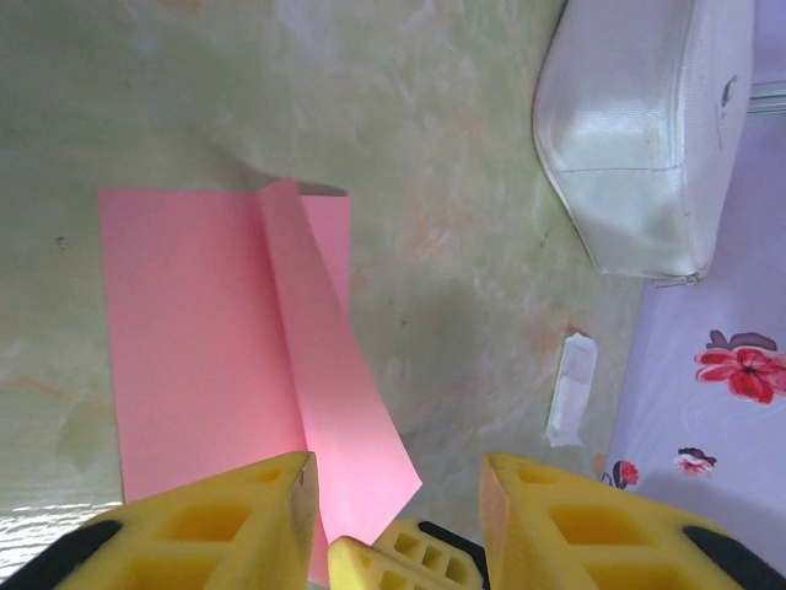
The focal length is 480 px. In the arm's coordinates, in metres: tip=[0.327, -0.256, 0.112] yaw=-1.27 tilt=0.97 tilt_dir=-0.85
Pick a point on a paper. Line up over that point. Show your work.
Paper: pixel (225, 361)
Spot straight below the gripper: (159, 355)
Error right in the image ≈ 0.024 m
Error up in the image ≈ -0.008 m
Image right, in the arm's axes = (cos(yaw), sin(yaw)) = (cos(-1.27), sin(-1.27)) = (0.296, -0.955)
Image up, in the arm's axes = (-sin(yaw), cos(yaw)) = (0.955, 0.296)
Move = error right × image right + error up × image up = 0.024 × (0.296, -0.955) + (-0.008) × (0.955, 0.296) = (-0.001, -0.025) m
New position = tip + move = (0.327, -0.256) + (-0.001, -0.025) = (0.326, -0.281) m
Distance to move = √((-0.001)² + (-0.025)²) = 0.025 m
Lined up before moving (within 0.02 m)? 0.025 ≥ 0.02, so no
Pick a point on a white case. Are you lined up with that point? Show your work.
White case: pixel (642, 97)
Spot straight below the gripper: (159, 355)
Error right in the image ≈ 0.258 m
Error up in the image ≈ 0.115 m
Image right, in the arm's axes = (cos(yaw), sin(yaw)) = (cos(-1.27), sin(-1.27)) = (0.296, -0.955)
Image up, in the arm's axes = (-sin(yaw), cos(yaw)) = (0.955, 0.296)
Move = error right × image right + error up × image up = 0.258 × (0.296, -0.955) + 0.115 × (0.955, 0.296) = (0.186, -0.212) m
New position = tip + move = (0.327, -0.256) + (0.186, -0.212) = (0.513, -0.468) m
Distance to move = √(0.186² + (-0.212)²) = 0.282 m
Lined up (within 0.02 m)? 0.282 ≥ 0.02, so no
